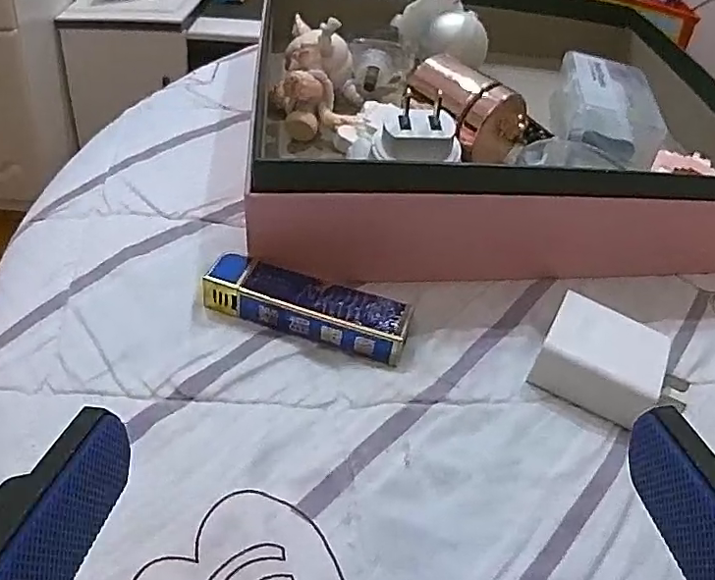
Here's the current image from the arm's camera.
Prompt: Is the camera closer to the surface at (57, 48) than to the surface at (199, 223)? Return a boolean.
Response: False

Prompt: The surface at (319, 67) or the surface at (537, 448): which one is nearer the camera?
Response: The surface at (537, 448)

Prompt: Which has more distance from the camera: the surface at (660, 561) or the surface at (56, 168)?
Response: The surface at (56, 168)

